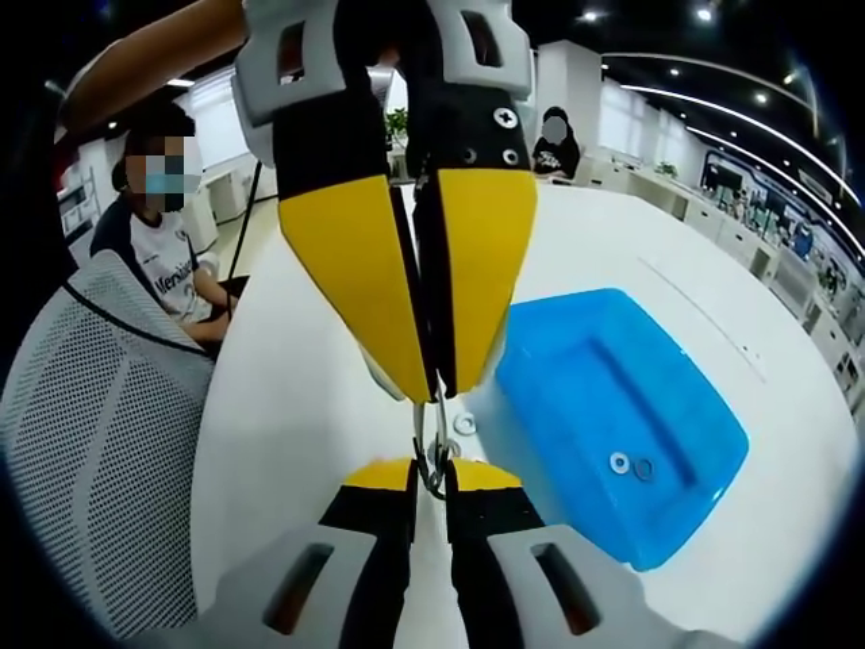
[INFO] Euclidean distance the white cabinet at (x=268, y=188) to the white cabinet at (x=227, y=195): 73.3 cm.
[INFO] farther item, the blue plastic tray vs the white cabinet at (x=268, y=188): The white cabinet.
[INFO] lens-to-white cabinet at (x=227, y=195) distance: 275.7 cm.
